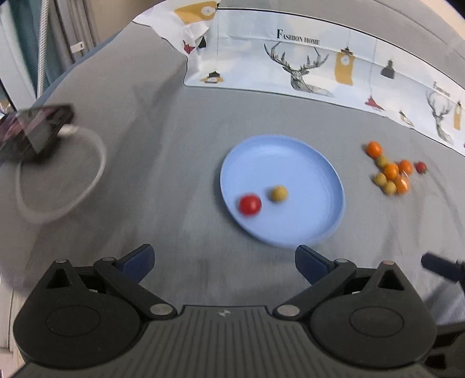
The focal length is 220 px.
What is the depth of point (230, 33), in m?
0.478
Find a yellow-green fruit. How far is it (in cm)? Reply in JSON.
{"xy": [278, 194], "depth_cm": 31.0}
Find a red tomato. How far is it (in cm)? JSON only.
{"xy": [250, 203], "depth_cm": 29.1}
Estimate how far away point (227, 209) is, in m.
0.308
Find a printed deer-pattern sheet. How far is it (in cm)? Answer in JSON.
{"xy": [281, 53], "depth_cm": 51.0}
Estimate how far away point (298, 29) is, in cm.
44.7
